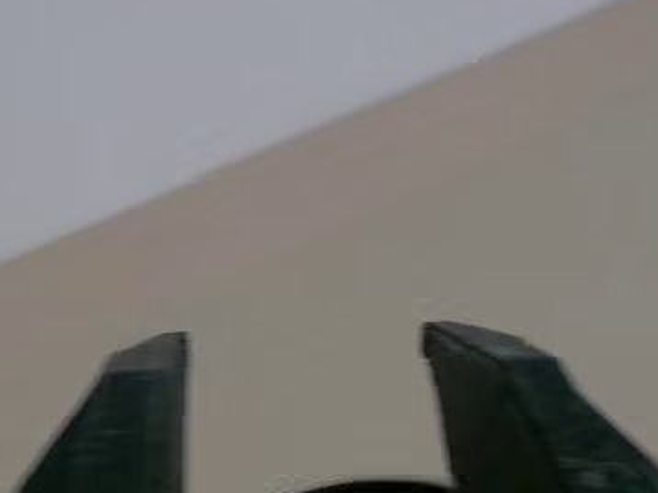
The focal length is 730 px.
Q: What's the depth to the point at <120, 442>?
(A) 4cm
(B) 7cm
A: B
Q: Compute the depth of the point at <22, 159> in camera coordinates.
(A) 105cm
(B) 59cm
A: B
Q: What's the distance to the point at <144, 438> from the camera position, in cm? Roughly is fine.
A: 7cm
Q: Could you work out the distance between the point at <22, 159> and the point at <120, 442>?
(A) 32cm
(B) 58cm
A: B
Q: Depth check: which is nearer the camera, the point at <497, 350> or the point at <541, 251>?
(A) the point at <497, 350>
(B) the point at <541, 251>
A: A
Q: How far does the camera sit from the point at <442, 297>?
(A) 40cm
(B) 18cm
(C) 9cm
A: A
